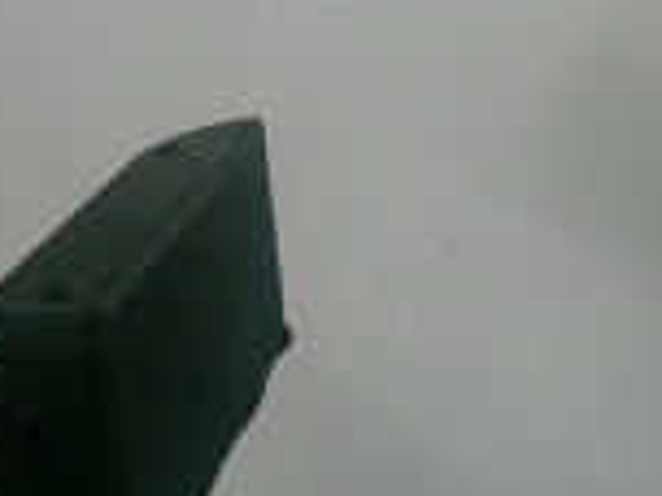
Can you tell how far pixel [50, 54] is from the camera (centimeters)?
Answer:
25.8 cm, roughly.
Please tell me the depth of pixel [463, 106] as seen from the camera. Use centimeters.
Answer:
Estimated at 19.5 cm.
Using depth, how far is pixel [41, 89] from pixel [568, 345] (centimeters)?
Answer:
15.4 cm
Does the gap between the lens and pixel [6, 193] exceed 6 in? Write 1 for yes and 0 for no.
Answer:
1
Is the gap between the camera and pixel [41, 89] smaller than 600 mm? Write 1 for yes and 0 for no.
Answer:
1
